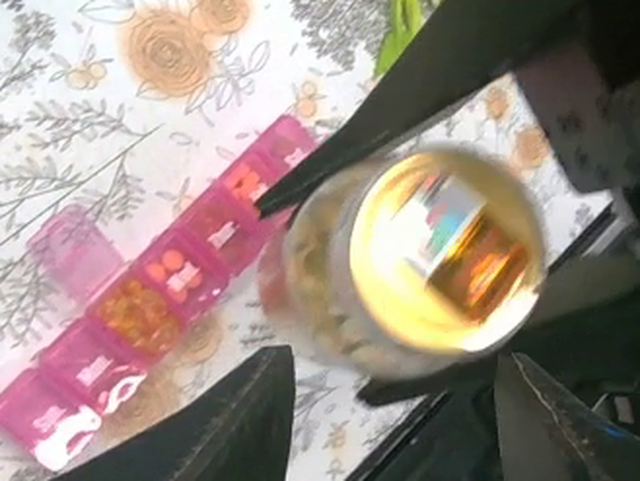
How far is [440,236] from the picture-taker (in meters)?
0.138

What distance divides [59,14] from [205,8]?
0.073 metres

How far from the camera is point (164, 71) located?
1.295 ft

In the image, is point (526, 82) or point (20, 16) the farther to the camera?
point (20, 16)

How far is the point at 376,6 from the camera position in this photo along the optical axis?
0.460 metres

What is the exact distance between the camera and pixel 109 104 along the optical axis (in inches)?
14.99

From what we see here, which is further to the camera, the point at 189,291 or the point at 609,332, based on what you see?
the point at 189,291

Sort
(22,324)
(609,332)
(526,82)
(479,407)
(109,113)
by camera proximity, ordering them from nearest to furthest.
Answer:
1. (609,332)
2. (526,82)
3. (22,324)
4. (109,113)
5. (479,407)

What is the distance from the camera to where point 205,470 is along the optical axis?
8.7 cm

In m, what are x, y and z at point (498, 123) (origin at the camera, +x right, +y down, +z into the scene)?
(0.117, -0.076, 0.493)

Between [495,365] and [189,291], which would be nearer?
[495,365]

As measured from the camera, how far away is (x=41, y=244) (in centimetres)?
35.7

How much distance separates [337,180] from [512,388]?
61 mm

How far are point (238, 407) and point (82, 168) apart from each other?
287 millimetres

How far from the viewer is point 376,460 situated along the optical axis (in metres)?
0.424

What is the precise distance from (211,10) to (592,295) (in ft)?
1.000

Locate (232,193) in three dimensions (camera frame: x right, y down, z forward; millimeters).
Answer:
(-42, -22, 379)

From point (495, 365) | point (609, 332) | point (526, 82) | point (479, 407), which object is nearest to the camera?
point (609, 332)

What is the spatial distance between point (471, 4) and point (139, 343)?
0.819 ft

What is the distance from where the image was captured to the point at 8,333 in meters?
0.347

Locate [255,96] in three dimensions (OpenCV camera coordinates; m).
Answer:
(-0.033, -0.076, 0.416)

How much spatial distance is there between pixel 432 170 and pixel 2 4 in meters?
0.293

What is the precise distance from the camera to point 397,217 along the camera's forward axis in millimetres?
137
